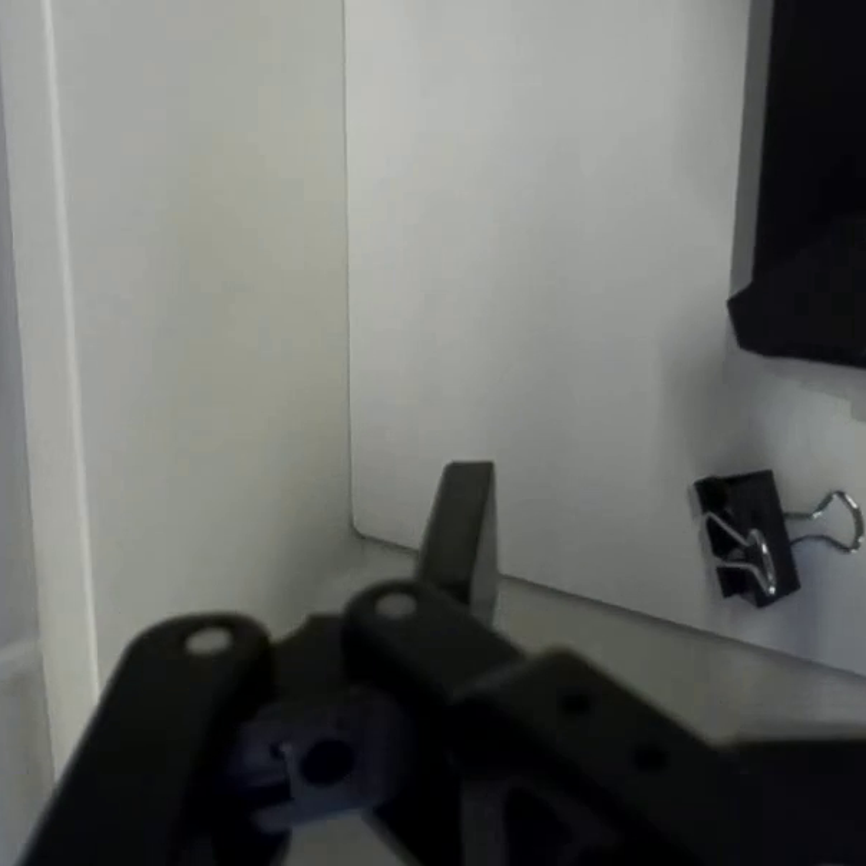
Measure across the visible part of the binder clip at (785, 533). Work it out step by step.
Real size ≈ 3.1 cm
Edge pixels: (770, 472), (799, 587)
Size in the image = sqrt((799 - 770)^2 + (587 - 472)^2) = 119 px
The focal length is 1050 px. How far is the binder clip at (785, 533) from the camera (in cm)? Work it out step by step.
Distance = focal length * real size / size in the image = 1050 * 3.1 / 119 = 27.4 cm
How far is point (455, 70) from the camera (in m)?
0.296
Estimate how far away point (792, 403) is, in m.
0.265
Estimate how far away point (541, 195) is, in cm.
29.0
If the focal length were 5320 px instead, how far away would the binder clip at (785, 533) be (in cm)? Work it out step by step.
Distance = focal length * real size / size in the image = 5320 * 3.1 / 119 = 138.6 cm
